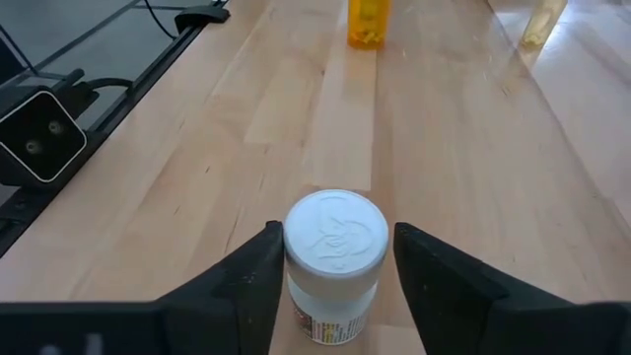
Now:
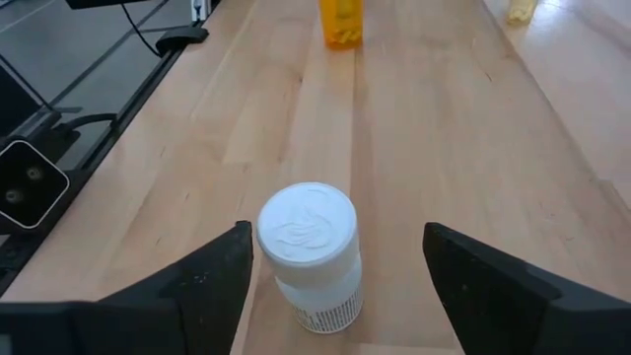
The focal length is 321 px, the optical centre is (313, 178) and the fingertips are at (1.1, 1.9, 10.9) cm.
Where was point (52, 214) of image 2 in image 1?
[68, 171]
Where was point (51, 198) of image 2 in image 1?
[68, 155]
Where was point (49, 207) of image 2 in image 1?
[65, 164]
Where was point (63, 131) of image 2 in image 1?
[83, 90]
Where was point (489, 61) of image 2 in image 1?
[504, 78]
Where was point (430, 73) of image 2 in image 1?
[448, 82]
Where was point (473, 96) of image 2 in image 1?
[489, 108]
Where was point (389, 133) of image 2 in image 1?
[409, 134]
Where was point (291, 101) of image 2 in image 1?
[313, 92]
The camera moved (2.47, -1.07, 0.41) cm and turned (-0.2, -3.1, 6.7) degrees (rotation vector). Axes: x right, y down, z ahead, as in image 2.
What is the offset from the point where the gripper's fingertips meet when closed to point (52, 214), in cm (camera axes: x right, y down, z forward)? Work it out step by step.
Same point in image 1: (68, 171)
Lens distortion: small
Without the rotation = (68, 171) rotated by (0.2, 3.1, -6.7) degrees = (95, 197)
Disparity in x = 95 - 52 = 43 px
Pixels from centre = 95 - 313 = -218 px
Depth = (focal length · move right - pixels from centre · move ahead) / disparity = (321 · 2.47 - (-218) · 0.41) / 43 = (792.87 - (-89.38)) / 43 = 882.25 / 43 = 20.5 cm
Right of the camera ≈ -16.9 cm
Down from the camera ≈ 2.3 cm
Offset = (right, down, depth) - fingertips = (-16.9, 2.3, 20.5) - (1.1, 1.9, 10.9) = (-18.0, 0.4, 9.6) cm
If I closed now, would that point be between the fingertips? no
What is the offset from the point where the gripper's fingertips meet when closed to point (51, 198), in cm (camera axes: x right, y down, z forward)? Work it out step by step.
Same point in image 1: (68, 155)
Lens distortion: small
Without the rotation = (68, 155) rotated by (0.2, 3.1, -6.7) degrees = (93, 181)
Disparity in x = 93 - 51 = 42 px
Pixels from centre = 93 - 313 = -220 px
Depth = (focal length · move right - pixels from centre · move ahead) / disparity = (321 · 2.47 - (-220) · 0.41) / 42 = (792.87 - (-90.2)) / 42 = 883.07 / 42 = 21.0 cm
Right of the camera ≈ -17.4 cm
Down from the camera ≈ 1.3 cm
Offset = (right, down, depth) - fingertips = (-17.4, 1.3, 21.0) - (1.1, 1.9, 10.9) = (-18.5, -0.6, 10.1) cm
If I closed now, would that point be between the fingertips? no
